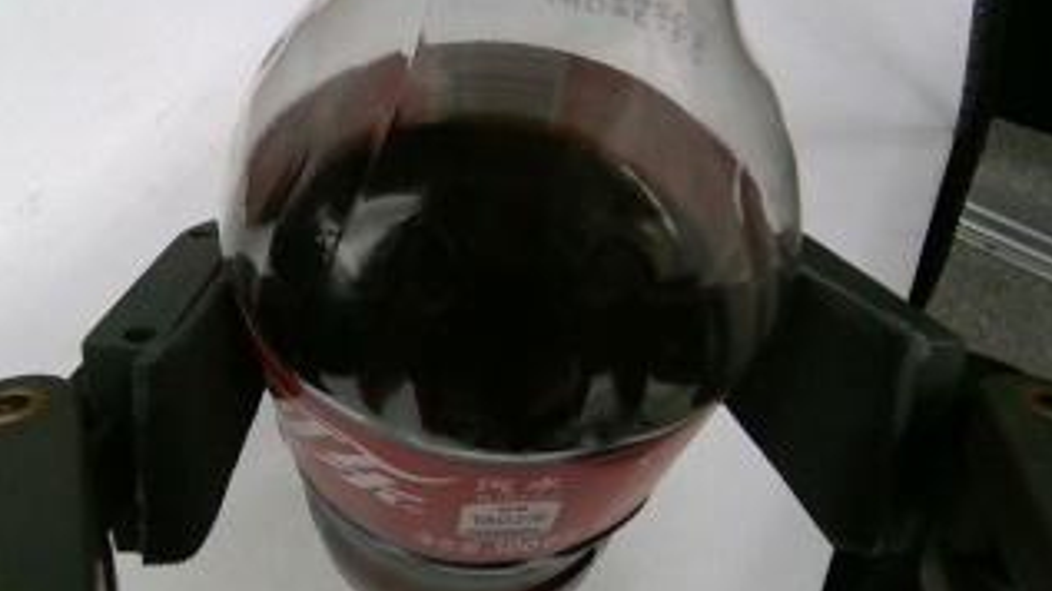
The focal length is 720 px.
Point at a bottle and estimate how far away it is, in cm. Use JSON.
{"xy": [509, 227], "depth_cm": 6.6}
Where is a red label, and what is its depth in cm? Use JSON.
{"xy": [466, 512], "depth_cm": 8.0}
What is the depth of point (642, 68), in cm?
6.4
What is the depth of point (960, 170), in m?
0.27
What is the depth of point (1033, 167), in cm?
94.7
